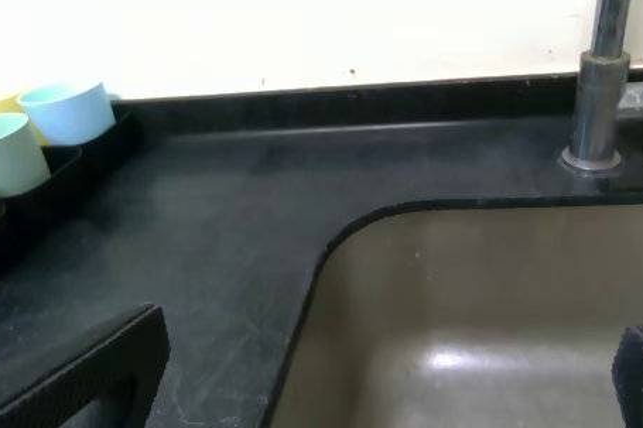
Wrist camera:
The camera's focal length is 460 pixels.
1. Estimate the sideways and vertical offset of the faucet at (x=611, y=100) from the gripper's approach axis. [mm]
170mm right, then 44mm down
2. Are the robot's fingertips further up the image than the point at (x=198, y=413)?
yes
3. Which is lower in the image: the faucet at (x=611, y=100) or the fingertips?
the fingertips
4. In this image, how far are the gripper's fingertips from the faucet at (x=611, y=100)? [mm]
337mm
